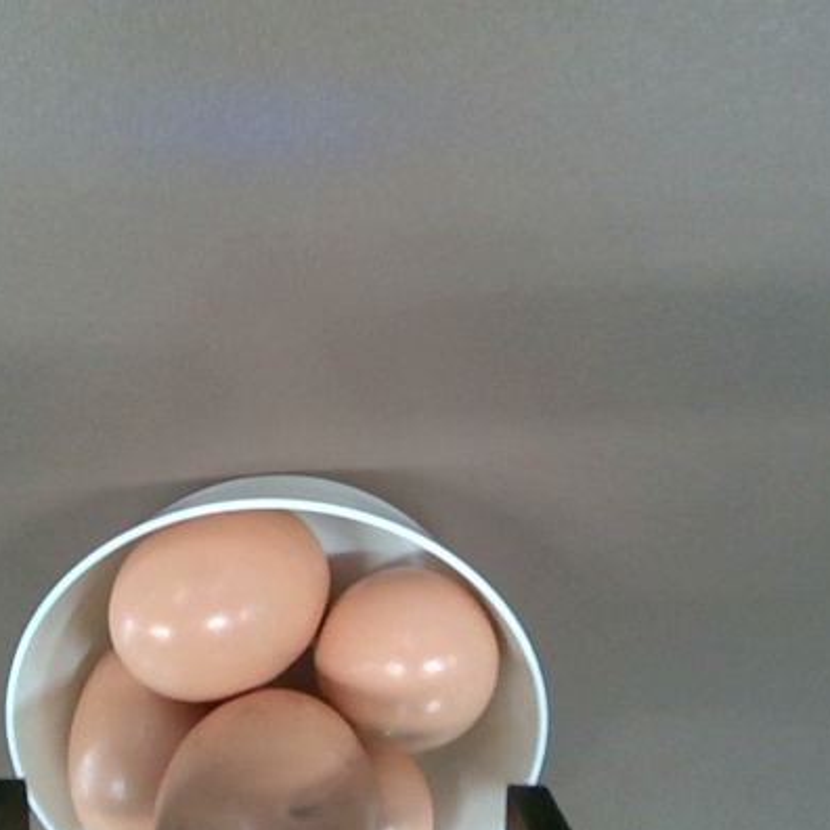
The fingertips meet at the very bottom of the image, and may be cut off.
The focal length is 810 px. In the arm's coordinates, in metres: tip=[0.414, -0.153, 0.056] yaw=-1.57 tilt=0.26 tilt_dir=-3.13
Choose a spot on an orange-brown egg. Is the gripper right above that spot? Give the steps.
Orange-brown egg: at (269, 801)
Where the gripper would land: (274, 801)
Error right in the picture ~ 0.000 m
Error up in the picture ~ 0.011 m
Picture right, in the arm's axes = (cos(yaw), sin(yaw)) = (cos(-1.57), sin(-1.57)) = (0.001, -1.000)
Picture up, in the arm's axes = (-sin(yaw), cos(yaw)) = (1.000, 0.001)
Move = error right * picture right + error up * picture up = 0.000 * (0.001, -1.000) + 0.011 * (1.000, 0.001) = (0.011, 0.000) m
New position = tip + move = (0.414, -0.153) + (0.011, 0.000) = (0.425, -0.153) m
Length of the move = sqrt(0.011**2 + 0.000**2) = 0.011 m
Lined up (within 0.02 m)? 0.011 < 0.02, so yes
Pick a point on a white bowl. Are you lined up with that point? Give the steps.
White bowl: at (464, 787)
Where the gripper would land: (274, 801)
Error right in the picture ~ 0.046 m
Error up in the picture ~ -0.026 m
Picture right, in the arm's axes = (cos(yaw), sin(yaw)) = (cos(-1.57), sin(-1.57)) = (0.001, -1.000)
Picture up, in the arm's axes = (-sin(yaw), cos(yaw)) = (1.000, 0.001)
Move = error right * picture right + error up * picture up = 0.046 * (0.001, -1.000) + (-0.026) * (1.000, 0.001) = (-0.026, -0.046) m
New position = tip + move = (0.414, -0.153) + (-0.026, -0.046) = (0.388, -0.199) m
Length of the move = sqrt((-0.026)**2 + (-0.046)**2) = 0.053 m
Lined up (within 0.02 m)? 0.053 >= 0.02, so no
